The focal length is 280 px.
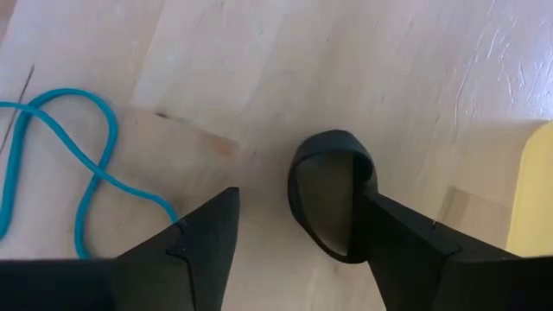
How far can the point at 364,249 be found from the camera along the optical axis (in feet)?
0.336

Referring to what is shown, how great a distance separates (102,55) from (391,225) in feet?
0.366

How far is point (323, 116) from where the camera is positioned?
10.8 centimetres

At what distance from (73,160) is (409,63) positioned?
13.1 cm

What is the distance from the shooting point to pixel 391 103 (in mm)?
111

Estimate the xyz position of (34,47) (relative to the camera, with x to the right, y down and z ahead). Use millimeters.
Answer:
(-83, -37, 96)

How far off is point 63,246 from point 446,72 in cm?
16.1

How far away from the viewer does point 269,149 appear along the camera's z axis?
0.350 ft

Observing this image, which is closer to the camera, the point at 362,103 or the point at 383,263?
the point at 383,263

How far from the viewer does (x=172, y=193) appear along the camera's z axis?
0.104 metres

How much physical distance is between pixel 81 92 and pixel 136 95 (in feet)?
0.059

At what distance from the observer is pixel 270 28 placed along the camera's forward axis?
10.4 cm

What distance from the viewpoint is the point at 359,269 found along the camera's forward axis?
11.3 centimetres

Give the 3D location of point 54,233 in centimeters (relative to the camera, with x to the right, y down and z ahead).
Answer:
(-7.9, 2.8, 10.0)

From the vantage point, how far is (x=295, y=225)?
0.109m
